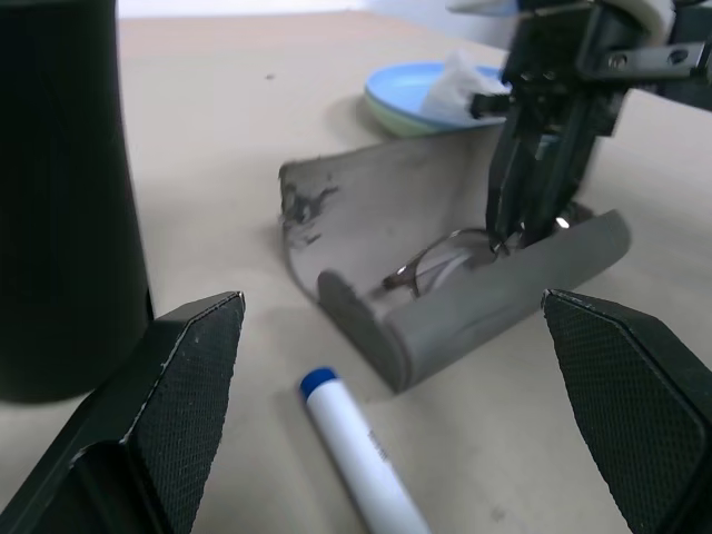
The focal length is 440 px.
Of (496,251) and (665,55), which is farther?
(496,251)

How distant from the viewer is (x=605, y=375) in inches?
3.05

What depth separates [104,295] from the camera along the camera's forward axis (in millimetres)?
130

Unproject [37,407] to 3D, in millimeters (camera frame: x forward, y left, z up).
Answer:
(141, 103, -45)

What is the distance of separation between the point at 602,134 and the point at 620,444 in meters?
0.170

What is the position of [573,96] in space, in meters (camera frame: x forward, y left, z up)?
(0.187, -0.094, 0.075)

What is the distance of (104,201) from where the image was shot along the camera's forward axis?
11.8cm

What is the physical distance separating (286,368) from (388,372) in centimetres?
3.8

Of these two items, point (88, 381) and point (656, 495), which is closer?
point (656, 495)

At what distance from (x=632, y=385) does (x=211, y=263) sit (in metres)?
0.176

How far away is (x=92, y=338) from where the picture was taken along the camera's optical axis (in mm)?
134

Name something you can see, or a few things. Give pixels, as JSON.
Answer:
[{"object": "glasses", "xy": [439, 264]}]

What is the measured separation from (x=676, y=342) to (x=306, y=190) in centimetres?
15.7

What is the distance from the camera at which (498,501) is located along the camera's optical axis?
131mm

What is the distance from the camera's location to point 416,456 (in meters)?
0.140

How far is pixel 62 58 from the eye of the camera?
0.307 ft

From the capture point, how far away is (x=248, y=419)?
14.6 cm

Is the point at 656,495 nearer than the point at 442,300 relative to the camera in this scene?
Yes
